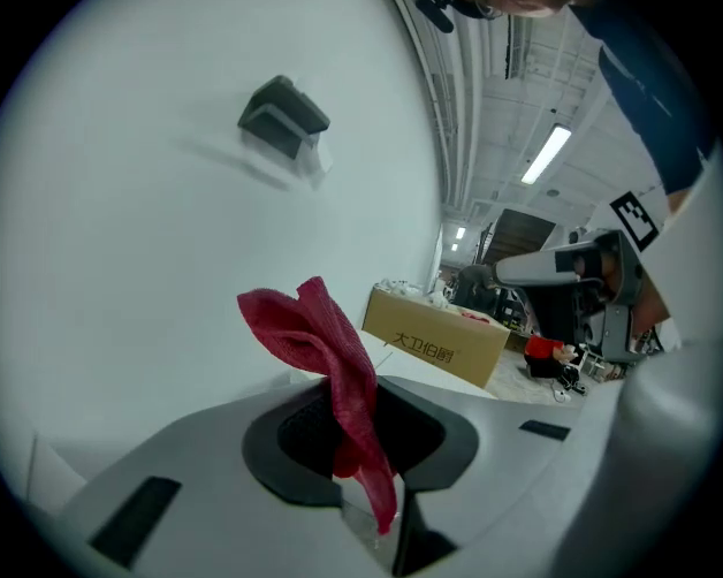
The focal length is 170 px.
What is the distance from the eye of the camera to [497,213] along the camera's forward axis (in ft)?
9.269

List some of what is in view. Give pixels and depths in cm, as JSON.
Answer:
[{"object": "cloth", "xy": [328, 355], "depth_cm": 8.4}]

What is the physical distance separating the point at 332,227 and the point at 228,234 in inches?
12.95

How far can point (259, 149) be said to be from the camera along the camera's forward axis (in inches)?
10.56

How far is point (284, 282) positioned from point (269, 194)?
0.733ft

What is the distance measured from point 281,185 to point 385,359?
57.3 cm

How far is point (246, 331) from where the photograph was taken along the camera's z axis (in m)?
0.365

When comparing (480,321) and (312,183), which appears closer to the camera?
(312,183)

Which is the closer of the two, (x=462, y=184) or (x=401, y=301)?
(x=401, y=301)

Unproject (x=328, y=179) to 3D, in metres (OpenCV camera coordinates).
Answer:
(-0.097, -0.331, 0.467)

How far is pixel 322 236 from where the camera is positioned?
1.714 feet

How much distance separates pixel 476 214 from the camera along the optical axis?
3.186 metres

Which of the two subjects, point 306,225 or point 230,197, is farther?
point 306,225

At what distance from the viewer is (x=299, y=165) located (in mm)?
368

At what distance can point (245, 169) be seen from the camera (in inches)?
10.37

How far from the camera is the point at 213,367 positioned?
29.6 centimetres

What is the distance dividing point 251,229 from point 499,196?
3.675m

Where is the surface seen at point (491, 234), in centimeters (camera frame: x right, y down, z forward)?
(294.6, -124.6, 335.1)
